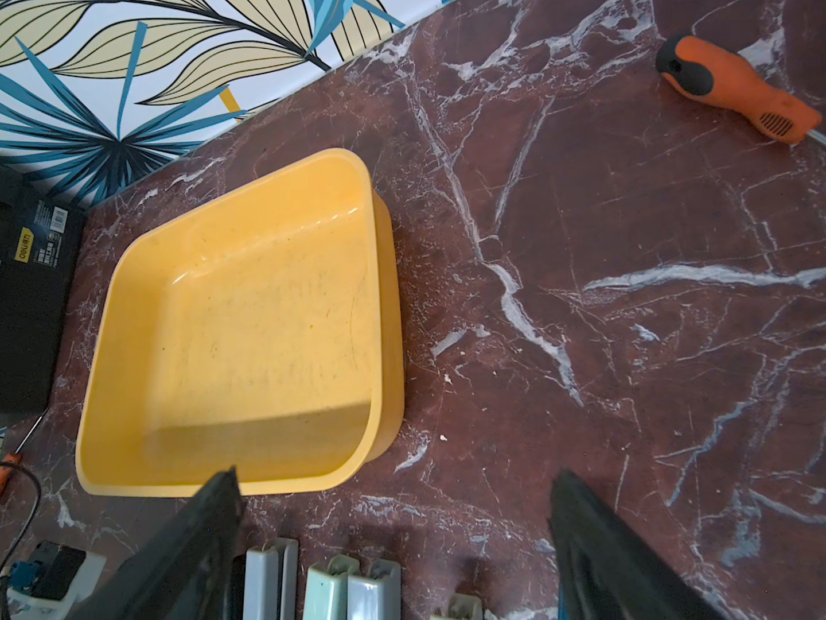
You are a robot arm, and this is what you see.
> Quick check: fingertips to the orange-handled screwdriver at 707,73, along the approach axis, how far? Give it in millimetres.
219 mm
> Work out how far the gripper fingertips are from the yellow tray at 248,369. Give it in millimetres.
339 mm
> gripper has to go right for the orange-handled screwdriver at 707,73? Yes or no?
Yes
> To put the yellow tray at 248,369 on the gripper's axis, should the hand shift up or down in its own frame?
Down
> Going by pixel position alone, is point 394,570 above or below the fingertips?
Below
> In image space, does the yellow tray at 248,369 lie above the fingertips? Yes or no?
Yes
